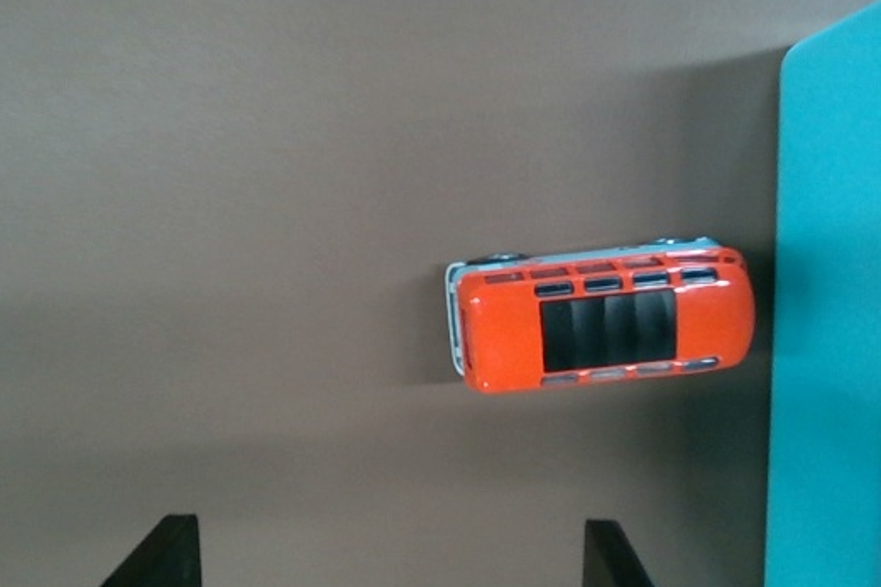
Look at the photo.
what move, relative to the hand itself, reaches the blue box at x=873, y=400 Right: 15.8 cm, up: 1.8 cm, forward: 5.6 cm.
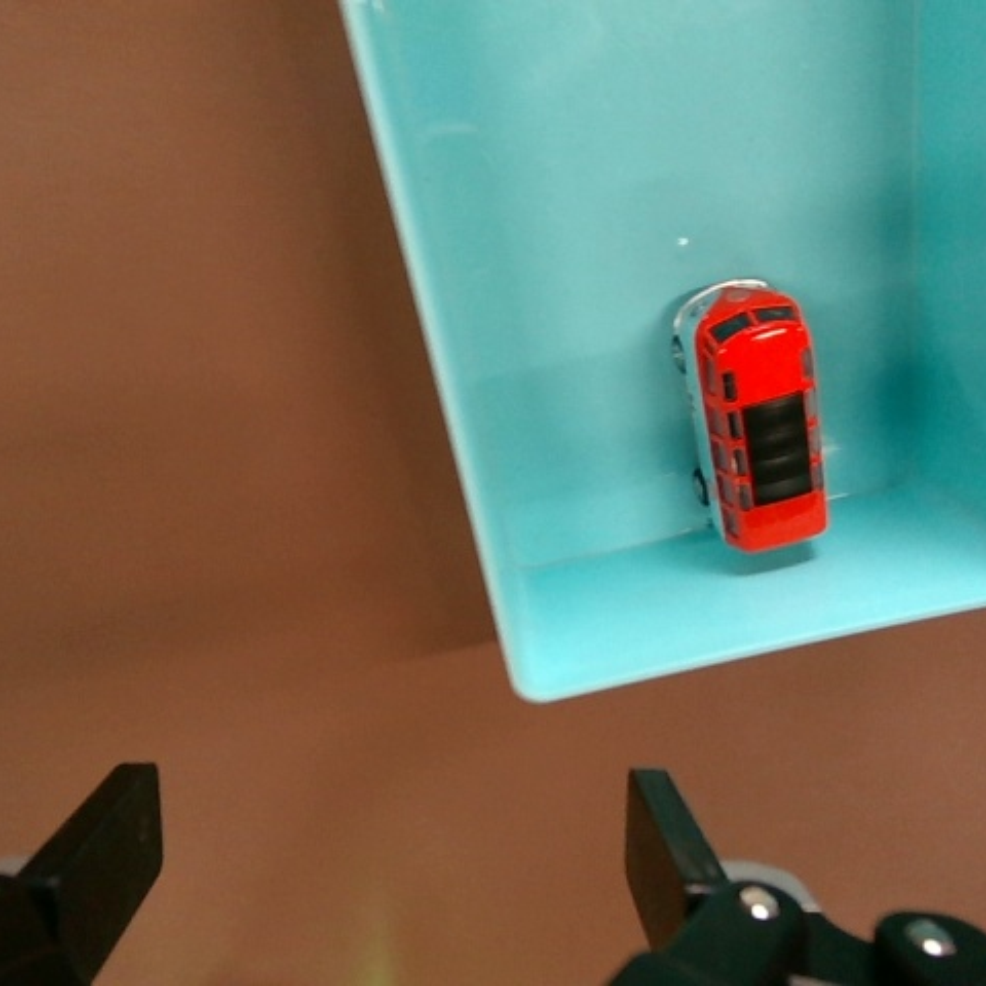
what move, relative to the hand itself, reaches the blue box at x=596, y=159 Right: 7.7 cm, up: 18.7 cm, forward: 21.1 cm.
